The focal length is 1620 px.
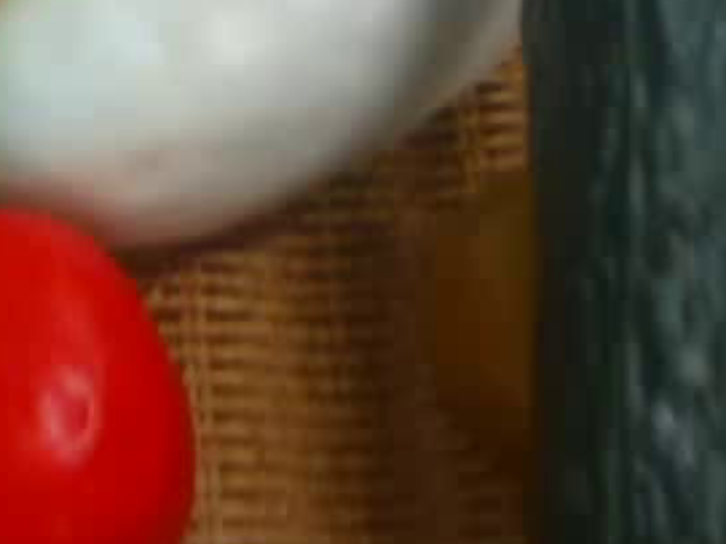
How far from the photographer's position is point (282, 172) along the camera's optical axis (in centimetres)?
29.6

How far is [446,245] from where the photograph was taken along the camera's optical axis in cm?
30.3

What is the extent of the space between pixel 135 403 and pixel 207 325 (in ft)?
0.20

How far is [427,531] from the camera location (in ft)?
1.00

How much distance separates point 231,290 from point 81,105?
58 millimetres

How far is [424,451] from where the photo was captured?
1.021 ft

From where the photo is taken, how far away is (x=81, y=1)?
0.921 feet

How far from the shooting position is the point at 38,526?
247 mm

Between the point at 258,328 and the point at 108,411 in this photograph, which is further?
the point at 258,328

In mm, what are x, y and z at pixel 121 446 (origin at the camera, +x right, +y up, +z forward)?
(-38, -28, 255)

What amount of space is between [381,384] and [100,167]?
0.07 metres

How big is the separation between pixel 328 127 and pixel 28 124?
0.05m

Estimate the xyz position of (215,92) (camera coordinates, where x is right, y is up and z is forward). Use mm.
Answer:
(-25, 31, 281)

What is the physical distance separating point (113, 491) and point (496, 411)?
7.5cm

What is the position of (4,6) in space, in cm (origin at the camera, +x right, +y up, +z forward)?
(-6.4, 4.7, 28.9)

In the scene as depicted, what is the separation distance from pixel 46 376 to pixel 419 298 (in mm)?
93

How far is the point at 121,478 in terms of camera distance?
10.02 inches

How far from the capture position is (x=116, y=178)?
0.926 ft

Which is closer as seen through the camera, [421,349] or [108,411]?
[108,411]

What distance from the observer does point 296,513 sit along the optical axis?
30.6 centimetres
